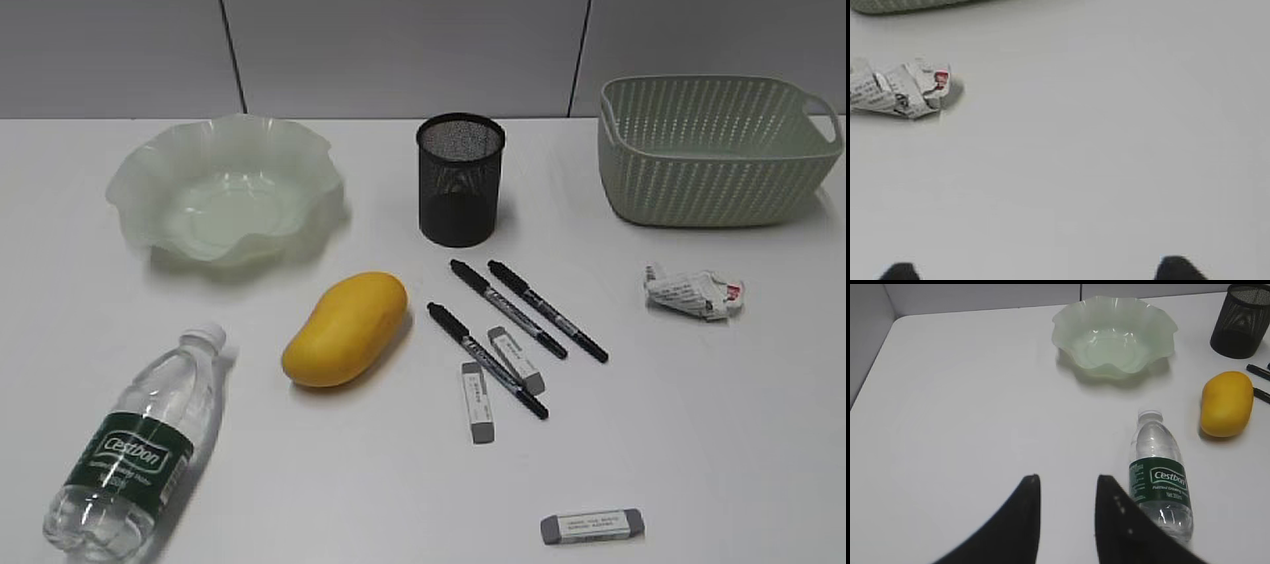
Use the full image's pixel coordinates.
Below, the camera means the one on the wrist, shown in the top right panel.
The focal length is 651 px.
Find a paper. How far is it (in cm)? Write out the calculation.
Position in the image: (893, 88)
Opposite edges: (889, 114), (890, 67)
Apparent size = sqrt((890 - 889)**2 + (114 - 67)**2) = 47 px
Actual size ~ 3.2 cm
Depth = focal length * actual size / apparent size = 651 * 3.2 / 47 = 44.3 cm
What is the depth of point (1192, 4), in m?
0.49
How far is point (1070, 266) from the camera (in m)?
0.37
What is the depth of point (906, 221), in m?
0.39
